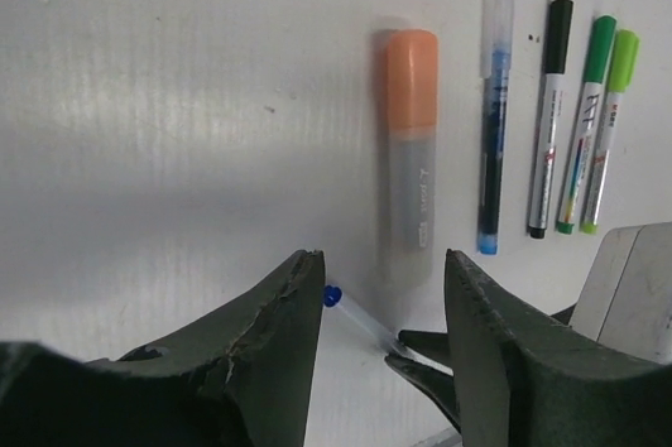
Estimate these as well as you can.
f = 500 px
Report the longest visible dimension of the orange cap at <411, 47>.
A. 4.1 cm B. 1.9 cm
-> A
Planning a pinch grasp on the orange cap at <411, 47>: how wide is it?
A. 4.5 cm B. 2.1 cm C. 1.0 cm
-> B
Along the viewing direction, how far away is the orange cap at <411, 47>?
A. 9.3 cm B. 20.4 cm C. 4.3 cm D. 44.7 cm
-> B
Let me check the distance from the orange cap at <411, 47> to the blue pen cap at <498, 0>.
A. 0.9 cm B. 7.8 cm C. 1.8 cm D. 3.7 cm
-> B
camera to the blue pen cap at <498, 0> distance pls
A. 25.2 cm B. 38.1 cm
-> A
